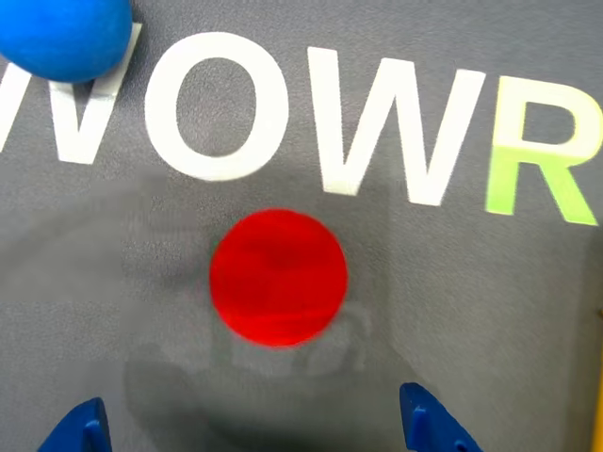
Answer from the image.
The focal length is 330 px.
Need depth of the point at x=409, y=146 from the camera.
approximately 10.6 centimetres
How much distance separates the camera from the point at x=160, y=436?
approximately 10.2 centimetres
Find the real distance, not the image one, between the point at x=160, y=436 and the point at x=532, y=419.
approximately 12.0 centimetres
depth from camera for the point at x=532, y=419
approximately 10.7 centimetres
